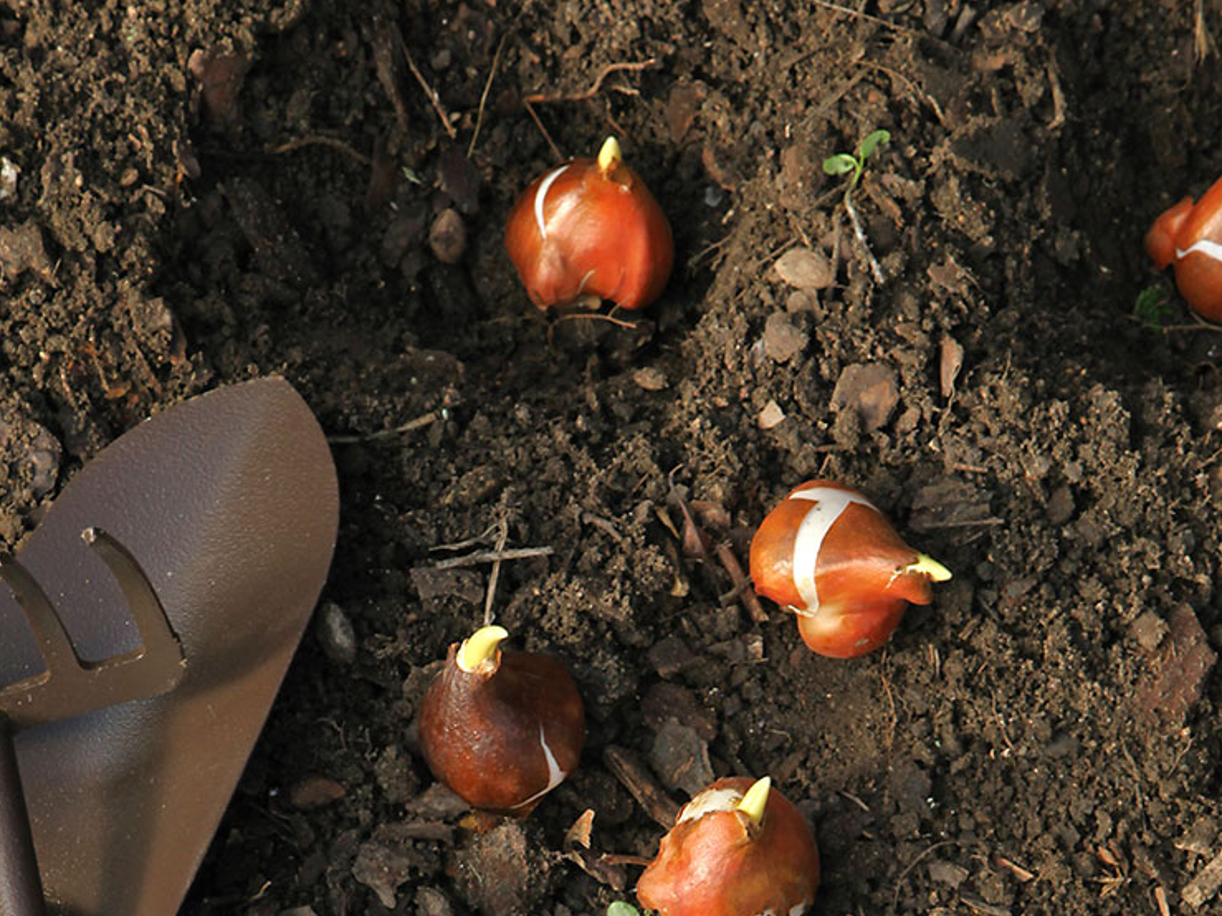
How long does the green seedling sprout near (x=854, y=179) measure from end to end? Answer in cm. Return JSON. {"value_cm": 3.6}
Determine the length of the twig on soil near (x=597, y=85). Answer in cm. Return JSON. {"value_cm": 3.4}
